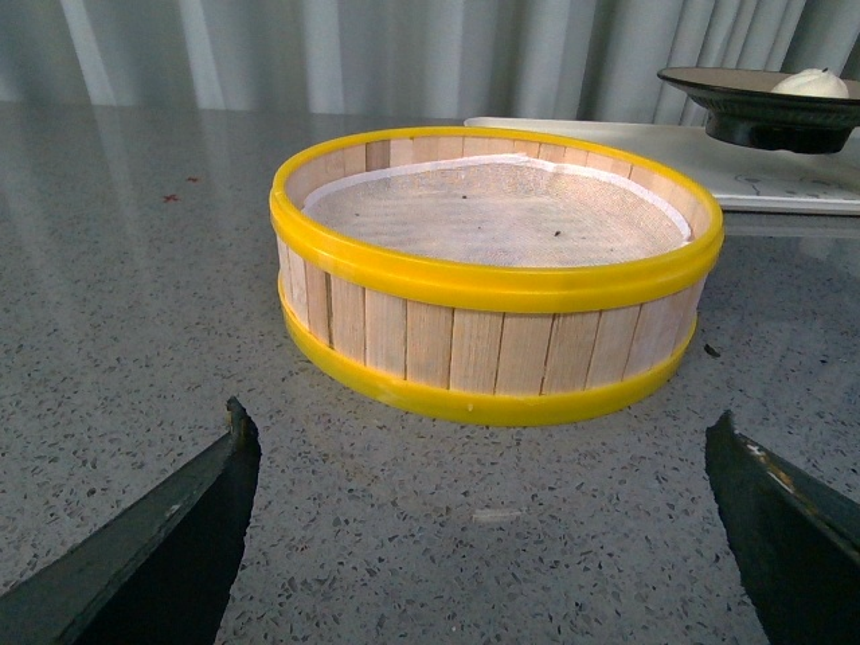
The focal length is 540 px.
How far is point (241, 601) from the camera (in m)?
0.147
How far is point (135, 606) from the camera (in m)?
0.064
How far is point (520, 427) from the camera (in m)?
0.212
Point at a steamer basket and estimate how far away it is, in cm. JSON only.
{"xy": [458, 341], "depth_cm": 19.4}
